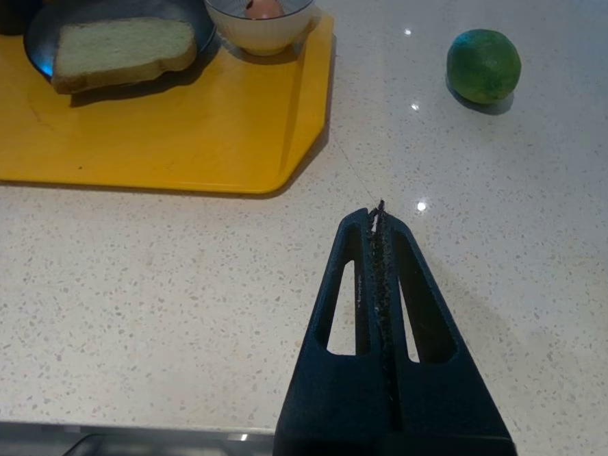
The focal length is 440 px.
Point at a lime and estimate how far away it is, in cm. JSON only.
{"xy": [483, 64], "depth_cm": 40.7}
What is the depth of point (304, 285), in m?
0.341
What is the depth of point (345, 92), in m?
0.453
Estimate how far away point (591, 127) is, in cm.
43.6
